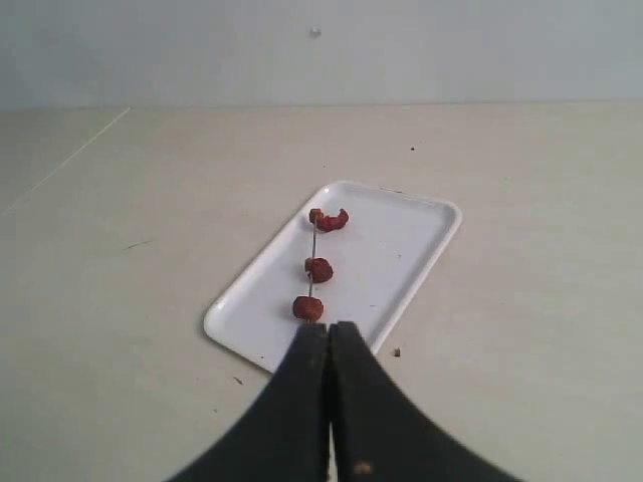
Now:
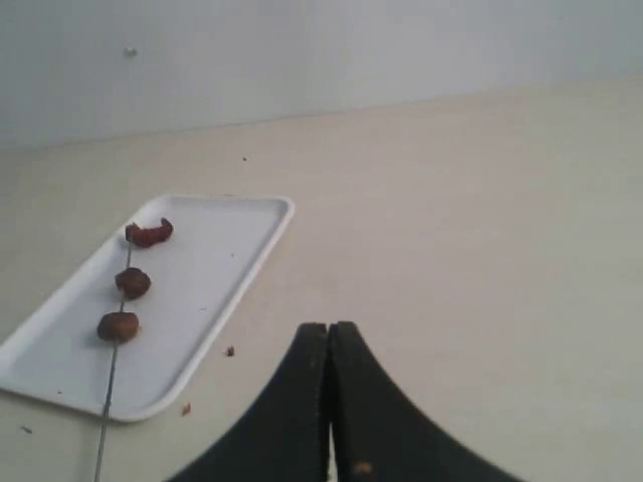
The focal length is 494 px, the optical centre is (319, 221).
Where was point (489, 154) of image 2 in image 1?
out of view
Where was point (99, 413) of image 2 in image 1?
hidden
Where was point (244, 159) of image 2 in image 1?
[412, 148]
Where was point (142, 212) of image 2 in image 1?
[320, 195]
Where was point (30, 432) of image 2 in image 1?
[241, 383]
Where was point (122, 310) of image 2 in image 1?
[311, 295]
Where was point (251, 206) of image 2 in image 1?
[419, 206]
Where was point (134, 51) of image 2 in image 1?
[318, 32]
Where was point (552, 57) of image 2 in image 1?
out of view
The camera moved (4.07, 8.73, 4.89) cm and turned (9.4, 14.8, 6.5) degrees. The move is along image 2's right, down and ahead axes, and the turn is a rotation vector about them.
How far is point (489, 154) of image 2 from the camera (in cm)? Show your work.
Match in image 1: out of view, so can't triangulate
Depth by eye: about 51.4 cm
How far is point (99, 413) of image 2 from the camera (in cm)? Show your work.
Match in image 1: hidden, so can't triangulate
Depth by eye: about 34.6 cm
